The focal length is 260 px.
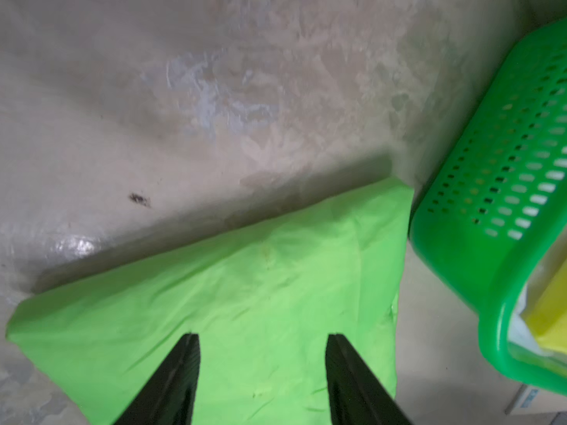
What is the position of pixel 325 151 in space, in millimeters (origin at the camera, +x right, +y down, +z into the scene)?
(30, -42, 187)

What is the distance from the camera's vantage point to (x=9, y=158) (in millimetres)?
120

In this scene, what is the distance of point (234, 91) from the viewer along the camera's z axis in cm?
15.1

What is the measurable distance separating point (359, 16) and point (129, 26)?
0.137 metres

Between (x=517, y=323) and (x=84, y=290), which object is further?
(x=517, y=323)

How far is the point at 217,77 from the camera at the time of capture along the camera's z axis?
14.5 cm

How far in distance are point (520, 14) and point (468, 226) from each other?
6.83 inches

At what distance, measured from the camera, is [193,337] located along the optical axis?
3.44 inches

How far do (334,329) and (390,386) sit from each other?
0.116 m

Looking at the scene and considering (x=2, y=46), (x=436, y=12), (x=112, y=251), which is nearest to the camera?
(x=2, y=46)

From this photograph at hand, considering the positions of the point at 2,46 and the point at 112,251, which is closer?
the point at 2,46

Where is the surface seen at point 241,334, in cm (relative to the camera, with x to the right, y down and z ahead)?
(-2.7, 7.1, 16.3)

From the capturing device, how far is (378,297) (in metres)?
0.204

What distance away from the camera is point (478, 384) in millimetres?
401

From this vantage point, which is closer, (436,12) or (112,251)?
(112,251)

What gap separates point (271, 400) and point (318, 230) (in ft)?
0.424

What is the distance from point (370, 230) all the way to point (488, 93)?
15.6 centimetres

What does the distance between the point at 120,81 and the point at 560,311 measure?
11.79 inches

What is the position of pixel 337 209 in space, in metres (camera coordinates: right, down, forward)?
(0.034, -0.002, 0.169)

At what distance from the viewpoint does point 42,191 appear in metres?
0.130

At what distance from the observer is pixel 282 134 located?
17.1cm

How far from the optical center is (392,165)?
0.213m

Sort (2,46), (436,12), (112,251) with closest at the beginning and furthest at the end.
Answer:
(2,46) < (112,251) < (436,12)
